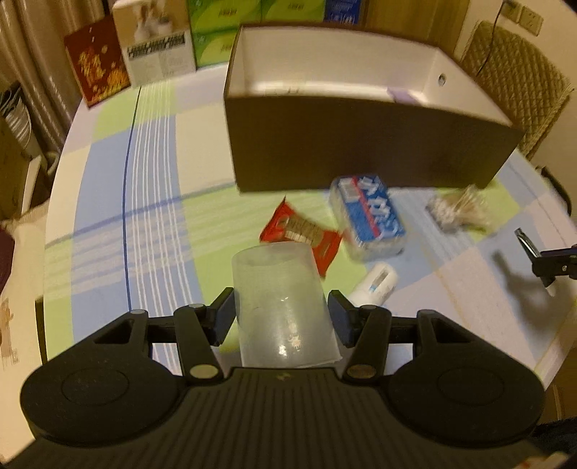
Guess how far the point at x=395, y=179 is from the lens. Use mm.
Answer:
281 millimetres
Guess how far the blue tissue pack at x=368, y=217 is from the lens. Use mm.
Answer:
237 millimetres
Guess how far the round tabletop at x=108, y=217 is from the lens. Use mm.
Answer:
264 millimetres
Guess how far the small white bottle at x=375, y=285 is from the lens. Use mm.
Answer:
203 millimetres
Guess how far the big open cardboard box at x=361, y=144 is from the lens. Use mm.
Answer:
234 millimetres
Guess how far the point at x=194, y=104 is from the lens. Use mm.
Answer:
378 millimetres
